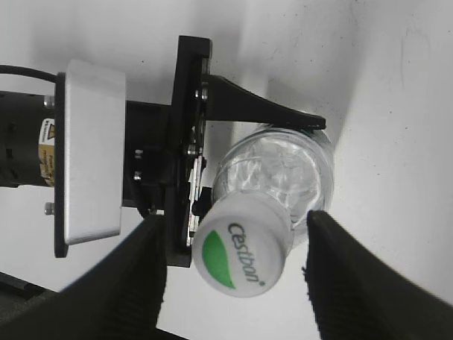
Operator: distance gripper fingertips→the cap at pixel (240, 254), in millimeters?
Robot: 6 millimeters.
